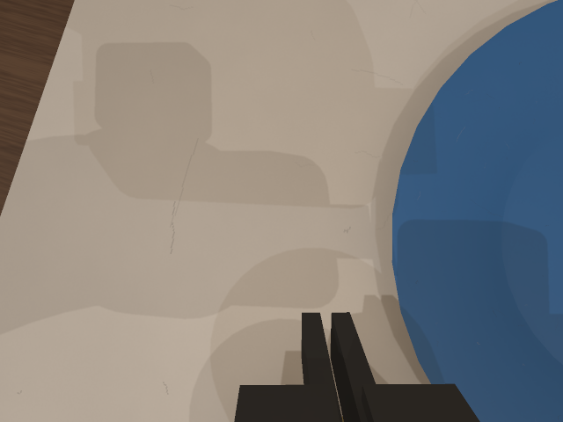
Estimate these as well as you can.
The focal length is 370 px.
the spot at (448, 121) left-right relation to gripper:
right
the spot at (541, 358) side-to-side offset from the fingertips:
8.5cm right
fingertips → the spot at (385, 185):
8.5cm
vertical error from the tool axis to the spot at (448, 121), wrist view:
4.8cm up
